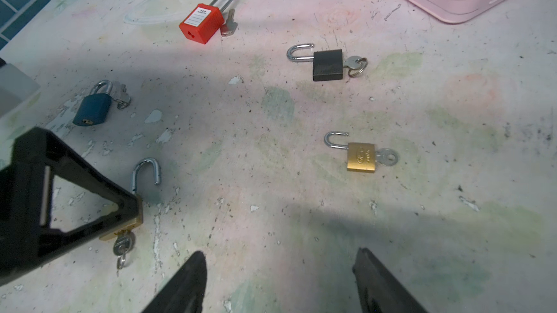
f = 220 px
Q: If the image were spun a whole turn in its own plane, would the blue padlock at <95, 105> lie to the right or left of the brass padlock at <363, 156>?
A: left
B: right
A: A
Q: If the blue padlock at <95, 105> is struck on the side facing toward the small key at <228, 29>, which way does it get knocked from the camera's view, right or left?
A: right
B: left
A: B
Q: Suppose a radar at the camera lens pinged once. Would the echo off the blue padlock at <95, 105> arrive after the echo off the brass padlock at <363, 156>?
A: yes
B: no
A: A
Q: To correct an aim that landed on the small key at <228, 29> when the brass padlock at <363, 156> was the target, which way in the image should it move, left or right?
A: left
B: right
A: B
